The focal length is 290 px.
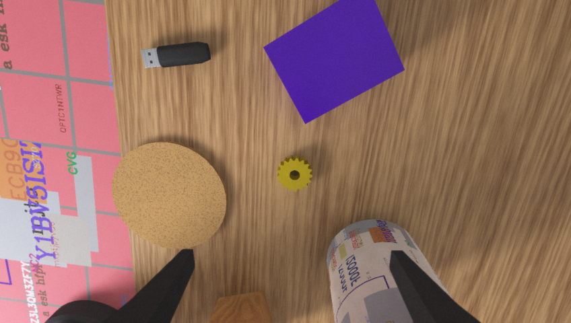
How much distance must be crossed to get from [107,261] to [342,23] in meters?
0.275

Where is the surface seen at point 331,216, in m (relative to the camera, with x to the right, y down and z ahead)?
(0.038, 0.045, 0.241)

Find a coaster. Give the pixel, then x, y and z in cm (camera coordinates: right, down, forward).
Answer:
(170, 194), at (-9.3, 2.7, 23.8)

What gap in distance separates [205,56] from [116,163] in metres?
0.115

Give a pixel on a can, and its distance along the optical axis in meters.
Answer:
[370, 272], 0.179 meters

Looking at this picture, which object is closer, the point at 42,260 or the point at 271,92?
the point at 271,92

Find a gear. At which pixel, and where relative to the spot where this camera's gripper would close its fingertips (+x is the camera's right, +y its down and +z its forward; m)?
[294, 180], offset (0.004, -0.030, 0.091)

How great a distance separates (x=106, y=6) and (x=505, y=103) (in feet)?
0.938

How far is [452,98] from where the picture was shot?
0.685 ft

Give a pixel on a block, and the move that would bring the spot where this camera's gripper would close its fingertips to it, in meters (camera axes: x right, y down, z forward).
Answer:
[334,56], offset (0.026, -0.105, 0.039)

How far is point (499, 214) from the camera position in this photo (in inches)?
9.17

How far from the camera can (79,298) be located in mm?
280

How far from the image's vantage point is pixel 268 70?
20.9 centimetres

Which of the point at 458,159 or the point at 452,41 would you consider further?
the point at 458,159

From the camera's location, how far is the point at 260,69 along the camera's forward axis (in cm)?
20.9

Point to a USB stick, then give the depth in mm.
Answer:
[176, 54], 200 mm

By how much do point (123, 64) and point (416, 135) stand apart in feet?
0.722

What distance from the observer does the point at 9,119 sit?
0.756 feet

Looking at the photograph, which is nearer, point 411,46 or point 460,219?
point 411,46

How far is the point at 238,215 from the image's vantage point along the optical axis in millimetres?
245

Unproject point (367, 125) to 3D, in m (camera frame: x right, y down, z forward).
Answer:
(0.060, -0.027, 0.217)

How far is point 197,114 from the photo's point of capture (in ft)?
0.727
